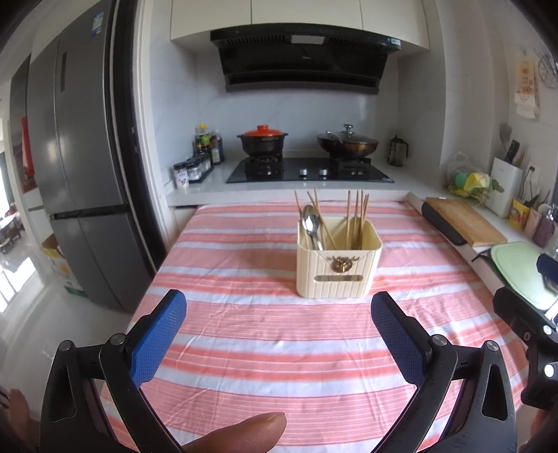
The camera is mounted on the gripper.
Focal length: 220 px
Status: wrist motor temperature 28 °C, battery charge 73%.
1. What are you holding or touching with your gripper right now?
Nothing that can be seen
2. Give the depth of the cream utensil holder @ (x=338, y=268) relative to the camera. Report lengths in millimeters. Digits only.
381
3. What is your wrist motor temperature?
28 °C
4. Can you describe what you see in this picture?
A kitchen with a table covered in a striped cloth, a cream holder of utensils on it, cookware on a black stove under a range hood, and a tall grey fridge on the left.
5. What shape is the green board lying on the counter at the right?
Round
